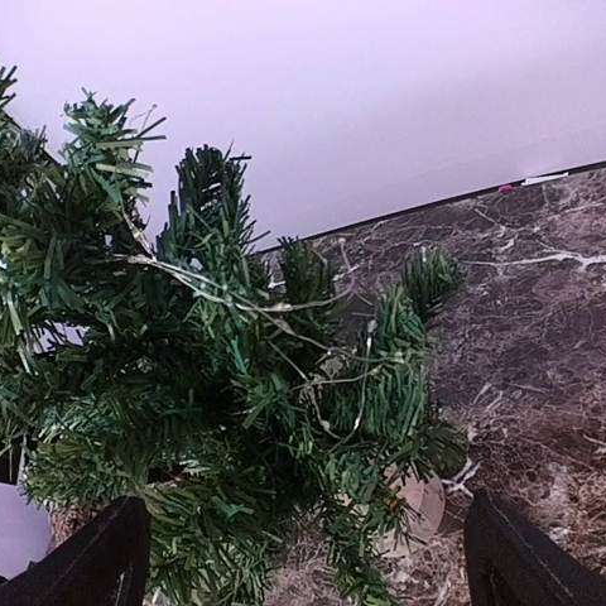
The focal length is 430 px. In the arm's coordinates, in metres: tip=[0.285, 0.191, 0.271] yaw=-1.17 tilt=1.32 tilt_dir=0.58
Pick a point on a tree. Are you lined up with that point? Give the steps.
Tree: pixel (155, 373)
Spot straight below the gripper: (507, 593)
Error right in the image ≈ -0.075 m
Error up in the image ≈ 0.075 m
Image right, in the arm's axes = (cos(yaw), sin(yaw)) = (cos(-1.17), sin(-1.17)) = (0.390, -0.921)
Image up, in the arm's axes = (-sin(yaw), cos(yaw)) = (0.921, 0.390)
Move = error right × image right + error up × image up = -0.075 × (0.390, -0.921) + 0.075 × (0.921, 0.390) = (0.040, 0.098) m
Target = tip + move = (0.285, 0.191) + (0.040, 0.098) = (0.325, 0.289) m
Length of the move = √(0.040² + 0.098²) = 0.106 m
Lined up (within 0.02 m)? 0.106 ≥ 0.02, so no
